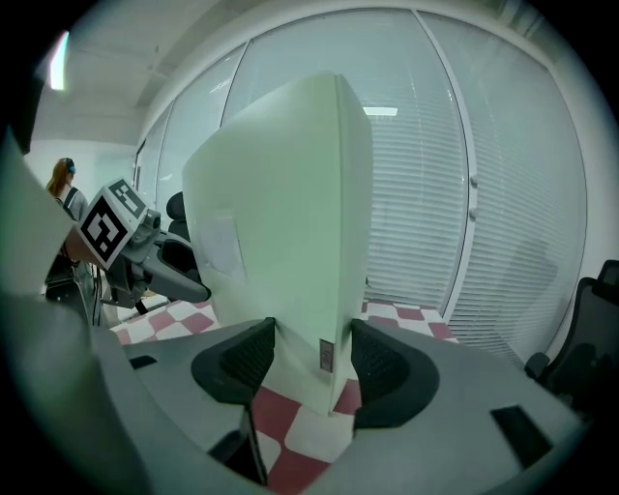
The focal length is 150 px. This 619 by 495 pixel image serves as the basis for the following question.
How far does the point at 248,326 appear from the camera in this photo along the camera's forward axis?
0.264 ft

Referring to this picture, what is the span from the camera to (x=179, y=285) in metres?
0.136

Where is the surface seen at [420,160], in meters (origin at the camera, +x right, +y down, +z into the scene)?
(0.356, -0.283, 0.367)

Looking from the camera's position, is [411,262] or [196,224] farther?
[411,262]

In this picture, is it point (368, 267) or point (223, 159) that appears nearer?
point (223, 159)

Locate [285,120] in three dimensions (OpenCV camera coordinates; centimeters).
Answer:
(-1.3, -6.6, 6.1)

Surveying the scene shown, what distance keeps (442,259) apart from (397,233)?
0.184 m

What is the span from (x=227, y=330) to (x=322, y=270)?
0.063 m

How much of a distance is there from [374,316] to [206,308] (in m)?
0.493

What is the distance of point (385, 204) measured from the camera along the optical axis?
0.436 meters

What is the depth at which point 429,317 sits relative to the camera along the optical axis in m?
0.349

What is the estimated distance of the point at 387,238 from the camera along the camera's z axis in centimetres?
45.1

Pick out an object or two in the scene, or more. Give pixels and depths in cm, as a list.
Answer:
- box (281, 223): 7.9 cm

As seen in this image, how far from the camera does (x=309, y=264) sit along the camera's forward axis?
0.250 ft

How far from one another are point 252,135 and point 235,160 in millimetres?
24

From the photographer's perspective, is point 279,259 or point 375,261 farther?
point 375,261

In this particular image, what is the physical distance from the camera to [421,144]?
353 mm

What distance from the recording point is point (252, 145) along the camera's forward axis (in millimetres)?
76
